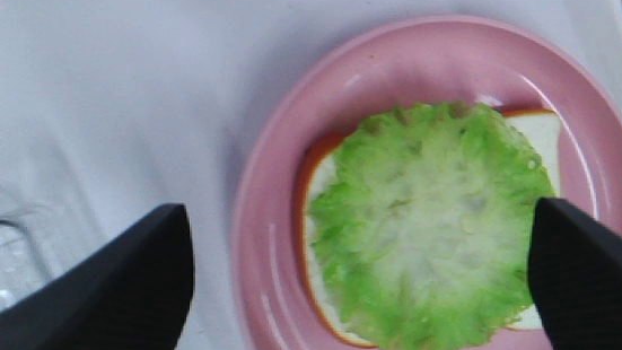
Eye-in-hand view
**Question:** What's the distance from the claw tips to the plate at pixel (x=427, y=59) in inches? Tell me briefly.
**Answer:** Straight-line range from the fingertips to the plate: 6.3 in.

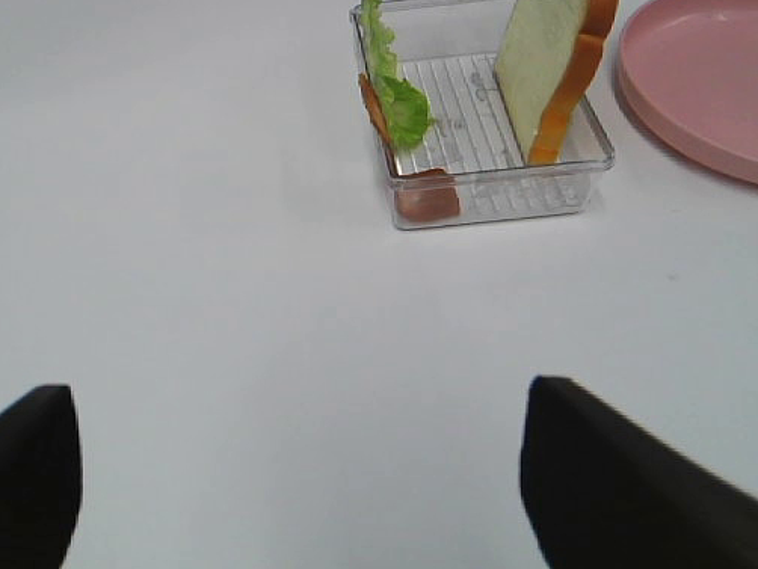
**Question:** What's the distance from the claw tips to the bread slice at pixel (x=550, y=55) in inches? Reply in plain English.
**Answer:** Straight-line range from the fingertips to the bread slice at pixel (x=550, y=55): 15.9 in.

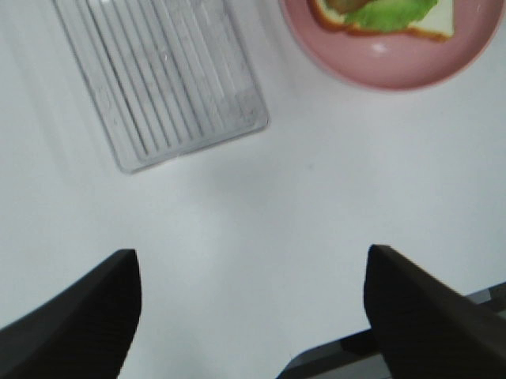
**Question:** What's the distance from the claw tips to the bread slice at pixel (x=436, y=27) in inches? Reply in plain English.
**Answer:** Straight-line range from the fingertips to the bread slice at pixel (x=436, y=27): 13.0 in.

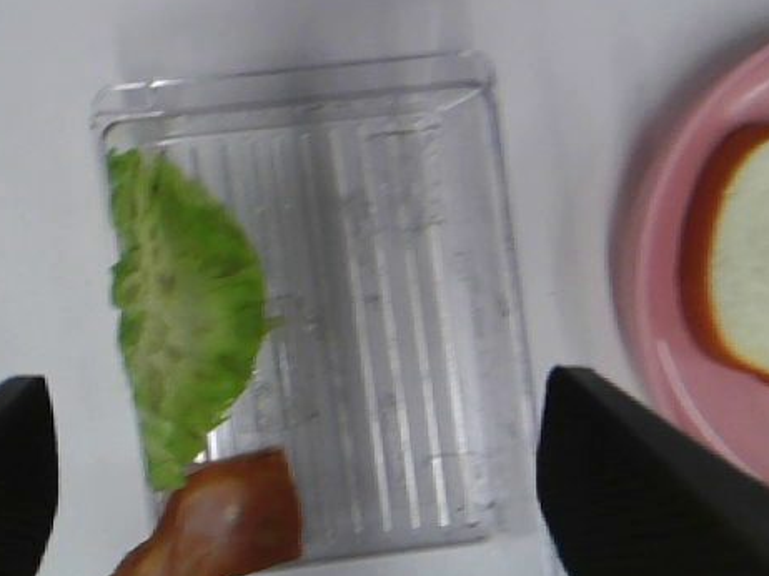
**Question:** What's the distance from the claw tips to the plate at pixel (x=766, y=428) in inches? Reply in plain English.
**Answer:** Straight-line range from the fingertips to the plate at pixel (x=766, y=428): 11.1 in.

